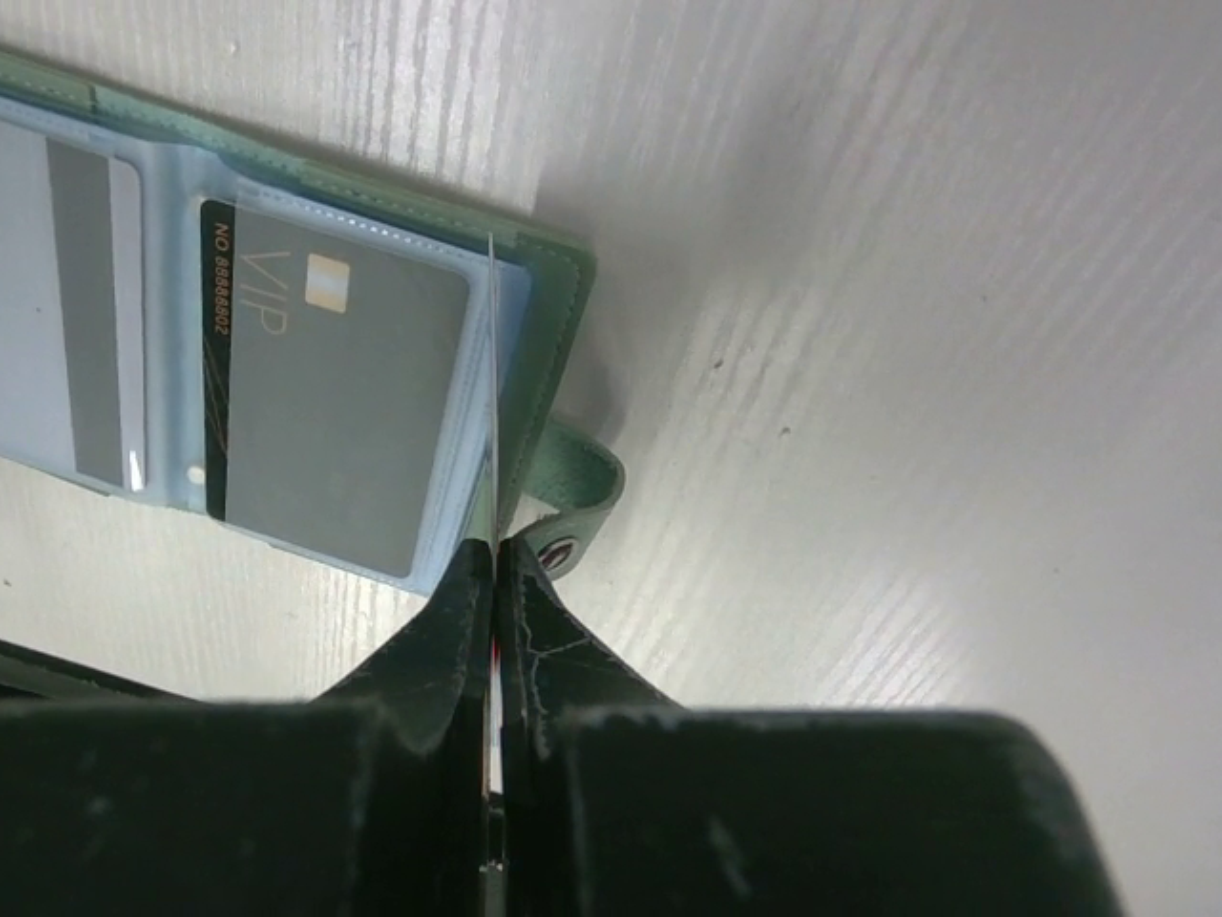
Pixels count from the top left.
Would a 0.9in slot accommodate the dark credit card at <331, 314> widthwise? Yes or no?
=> No.
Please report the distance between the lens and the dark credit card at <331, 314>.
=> 6.6in.
